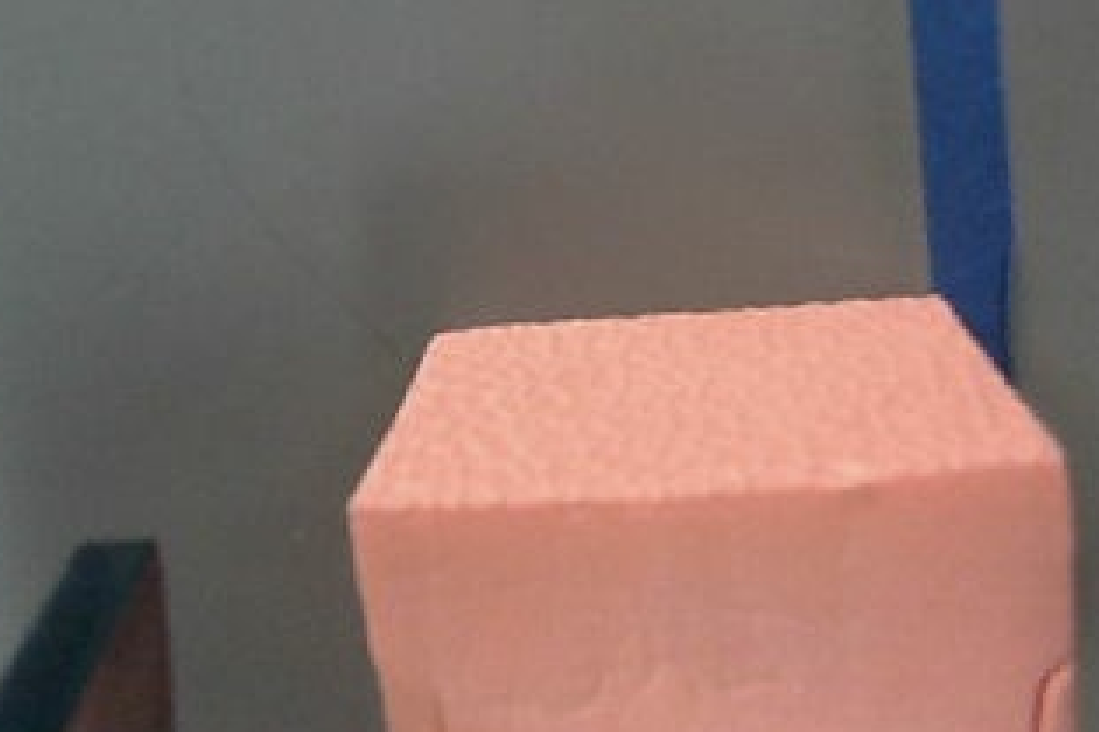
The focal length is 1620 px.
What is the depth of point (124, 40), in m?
0.192
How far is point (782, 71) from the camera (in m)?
0.189
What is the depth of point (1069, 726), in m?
0.130
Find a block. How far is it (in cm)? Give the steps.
Location: (722, 593)
Opposite edges: (383, 701), (1068, 659)
Size in the image = sqrt((1068 - 383)^2 + (701 - 659)^2) = 686 px
Real size: about 5.4 cm
Distance from the camera = focal length * real size / size in the image = 1620 * 5.4 / 686 = 12.8 cm
